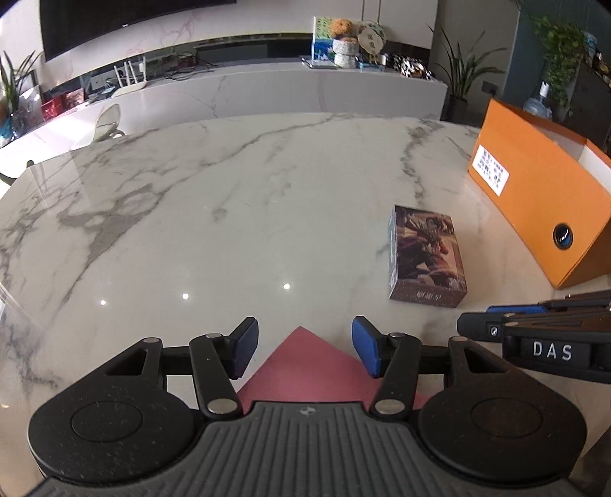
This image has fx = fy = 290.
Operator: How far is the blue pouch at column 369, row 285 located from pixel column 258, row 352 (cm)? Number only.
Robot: not in frame
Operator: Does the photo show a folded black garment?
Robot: nope
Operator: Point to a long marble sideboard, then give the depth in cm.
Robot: column 267, row 92, 122.8 cm
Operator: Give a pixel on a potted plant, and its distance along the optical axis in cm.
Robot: column 462, row 77, 128.5 cm
